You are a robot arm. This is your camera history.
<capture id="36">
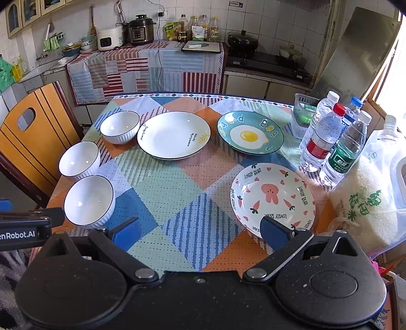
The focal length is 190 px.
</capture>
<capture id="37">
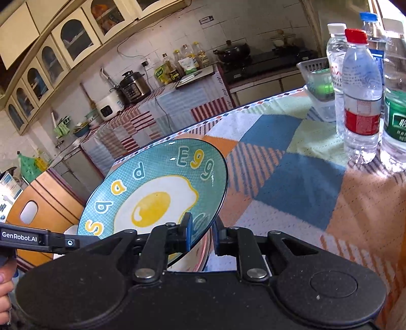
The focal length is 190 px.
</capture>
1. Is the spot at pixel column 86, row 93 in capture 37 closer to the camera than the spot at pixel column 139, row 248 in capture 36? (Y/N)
N
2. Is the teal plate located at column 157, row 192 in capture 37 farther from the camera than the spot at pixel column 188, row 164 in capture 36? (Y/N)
N
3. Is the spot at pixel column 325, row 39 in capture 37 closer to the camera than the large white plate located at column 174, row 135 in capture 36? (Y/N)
N
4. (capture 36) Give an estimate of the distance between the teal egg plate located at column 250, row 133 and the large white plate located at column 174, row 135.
22.9 cm
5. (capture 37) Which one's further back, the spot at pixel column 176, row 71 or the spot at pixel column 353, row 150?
the spot at pixel column 176, row 71
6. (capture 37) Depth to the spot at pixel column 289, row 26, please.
111.4 cm
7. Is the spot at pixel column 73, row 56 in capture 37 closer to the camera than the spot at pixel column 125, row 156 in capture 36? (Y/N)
N
